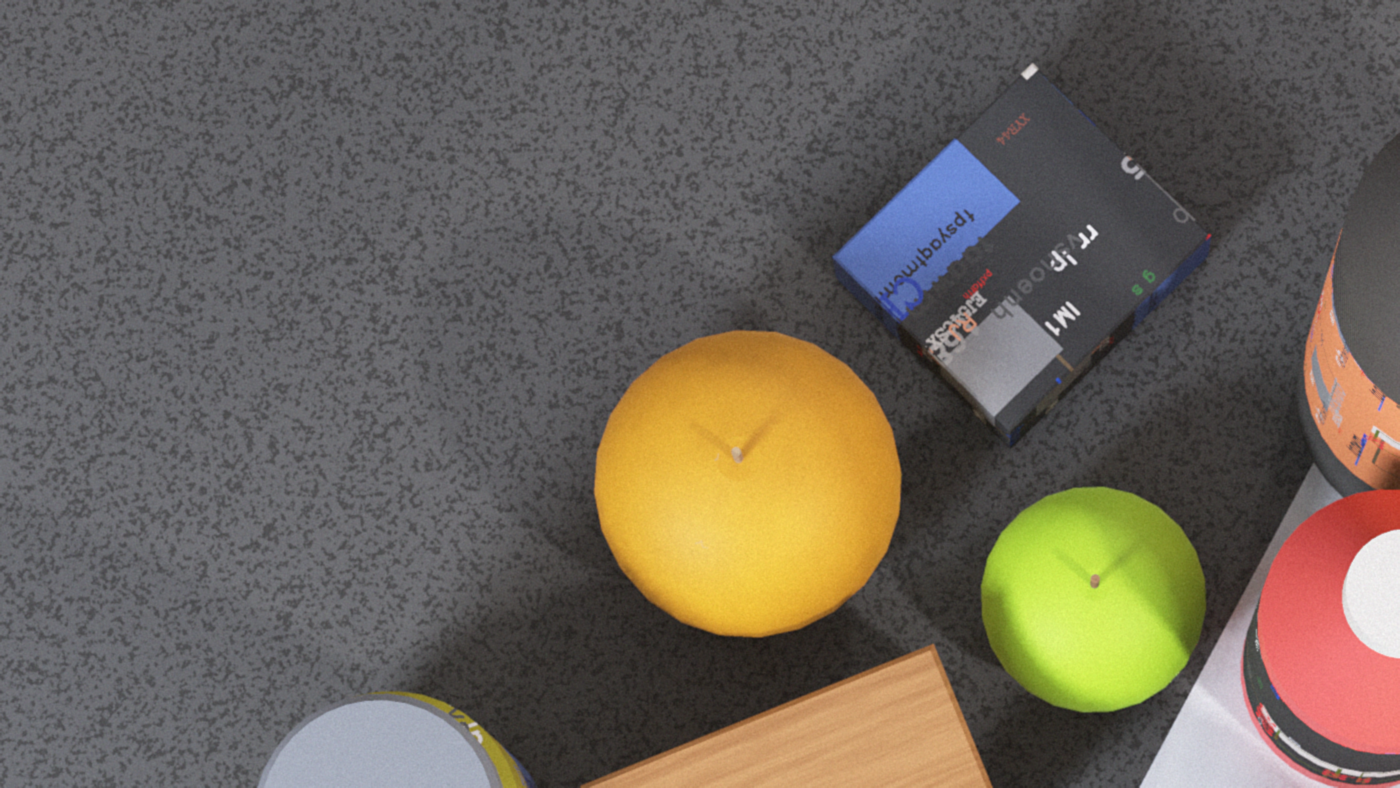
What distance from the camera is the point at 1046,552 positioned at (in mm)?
1149

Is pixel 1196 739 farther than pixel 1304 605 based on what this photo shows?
Yes

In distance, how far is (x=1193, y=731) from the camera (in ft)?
3.905

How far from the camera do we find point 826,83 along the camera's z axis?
1.234 metres

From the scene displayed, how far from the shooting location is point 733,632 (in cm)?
116.5

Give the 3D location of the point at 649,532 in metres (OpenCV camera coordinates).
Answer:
(-0.014, 0.037, 1.145)

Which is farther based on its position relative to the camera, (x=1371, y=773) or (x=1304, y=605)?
(x=1371, y=773)

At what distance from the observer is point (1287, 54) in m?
1.225

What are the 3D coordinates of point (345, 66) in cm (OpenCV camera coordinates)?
(-10.4, -9.6, 124.6)

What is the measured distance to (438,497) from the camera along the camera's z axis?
1220 mm

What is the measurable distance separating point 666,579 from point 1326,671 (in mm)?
187

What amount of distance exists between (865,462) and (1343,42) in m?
0.200

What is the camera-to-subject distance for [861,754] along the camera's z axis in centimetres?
112.8

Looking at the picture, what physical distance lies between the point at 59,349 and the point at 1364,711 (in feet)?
1.317

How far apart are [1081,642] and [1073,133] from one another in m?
0.149

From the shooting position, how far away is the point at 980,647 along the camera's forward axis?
120.0 cm

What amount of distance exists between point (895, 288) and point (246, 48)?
209 millimetres

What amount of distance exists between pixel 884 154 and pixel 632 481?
5.62 inches

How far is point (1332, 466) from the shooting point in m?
1.178

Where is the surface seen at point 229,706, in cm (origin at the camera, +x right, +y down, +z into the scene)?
(-13.4, 8.9, 121.3)
